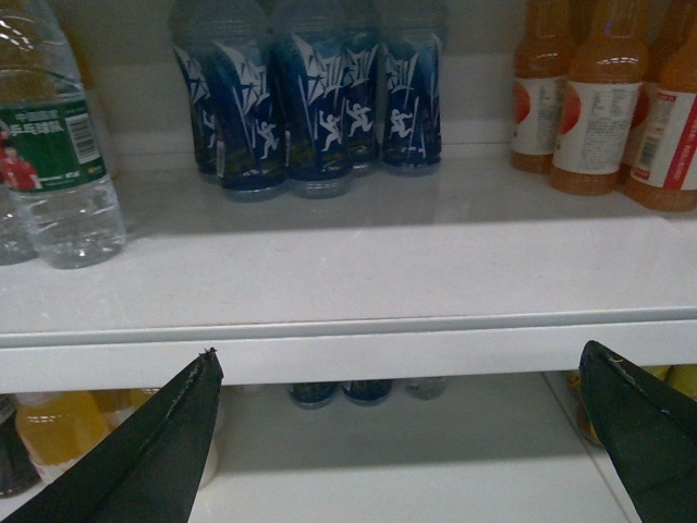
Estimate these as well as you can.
Q1. How far from the tips of my gripper is the dark green label seen at column 49, row 151 (centimeters)?
A1. approx 29.5 cm

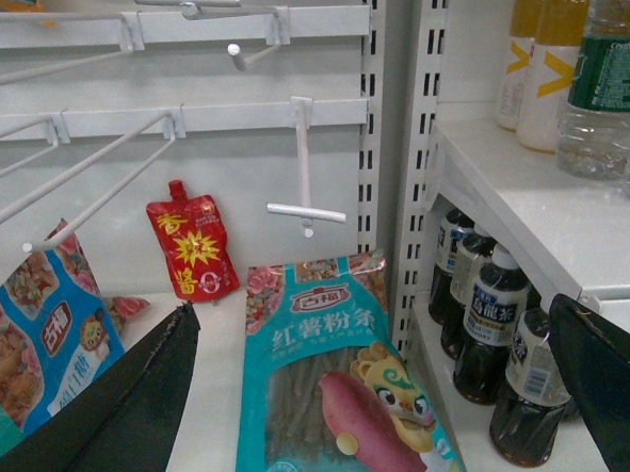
Q2. How far from the tips of my gripper is the dark green label seen at column 616, row 67 (centimeters)?
A2. approx 34.2 cm

